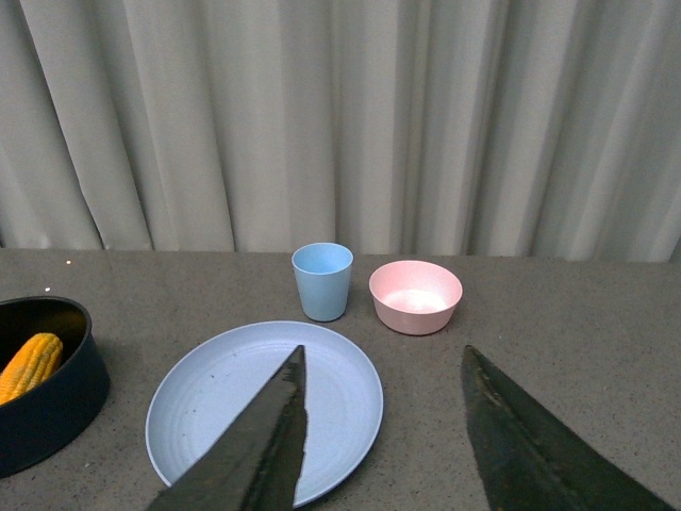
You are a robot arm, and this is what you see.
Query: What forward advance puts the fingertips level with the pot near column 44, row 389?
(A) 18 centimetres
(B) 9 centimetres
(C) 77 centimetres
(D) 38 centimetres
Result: A
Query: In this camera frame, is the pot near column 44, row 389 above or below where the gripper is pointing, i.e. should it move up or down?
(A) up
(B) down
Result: B
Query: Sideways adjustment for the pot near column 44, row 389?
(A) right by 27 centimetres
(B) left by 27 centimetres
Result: B
